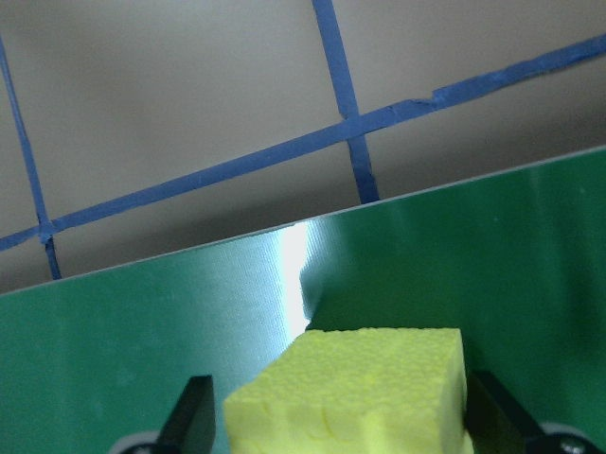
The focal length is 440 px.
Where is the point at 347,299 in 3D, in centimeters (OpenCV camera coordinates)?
(1.5, 2.8, 16.7)

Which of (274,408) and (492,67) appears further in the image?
(492,67)

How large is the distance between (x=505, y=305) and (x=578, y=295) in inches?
0.86

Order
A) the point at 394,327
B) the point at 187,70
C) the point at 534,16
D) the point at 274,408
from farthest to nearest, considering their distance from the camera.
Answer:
1. the point at 187,70
2. the point at 534,16
3. the point at 394,327
4. the point at 274,408

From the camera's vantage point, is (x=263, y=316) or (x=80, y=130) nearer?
(x=263, y=316)

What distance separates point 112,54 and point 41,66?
0.218 feet

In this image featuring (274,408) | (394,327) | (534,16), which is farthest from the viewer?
(534,16)

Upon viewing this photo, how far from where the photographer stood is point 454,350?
14.2 centimetres

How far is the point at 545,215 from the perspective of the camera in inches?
5.52

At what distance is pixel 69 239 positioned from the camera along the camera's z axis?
314mm

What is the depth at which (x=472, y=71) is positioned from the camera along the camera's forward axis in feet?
0.665

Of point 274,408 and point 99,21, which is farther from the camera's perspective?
point 99,21

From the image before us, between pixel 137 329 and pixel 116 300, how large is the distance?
17 mm

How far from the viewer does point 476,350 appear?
0.501ft

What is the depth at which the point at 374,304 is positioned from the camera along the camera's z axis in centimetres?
16.3

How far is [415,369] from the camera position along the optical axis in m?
0.131

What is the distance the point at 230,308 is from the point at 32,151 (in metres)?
0.232

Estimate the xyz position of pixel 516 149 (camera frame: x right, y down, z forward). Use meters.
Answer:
(0.095, -0.035, 0.199)

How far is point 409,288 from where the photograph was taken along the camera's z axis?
158mm

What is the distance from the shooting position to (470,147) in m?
0.207

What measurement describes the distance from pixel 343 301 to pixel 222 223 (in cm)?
12.0

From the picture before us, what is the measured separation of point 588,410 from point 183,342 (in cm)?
15.7

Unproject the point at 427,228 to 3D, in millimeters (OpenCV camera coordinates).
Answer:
(42, 1, 153)
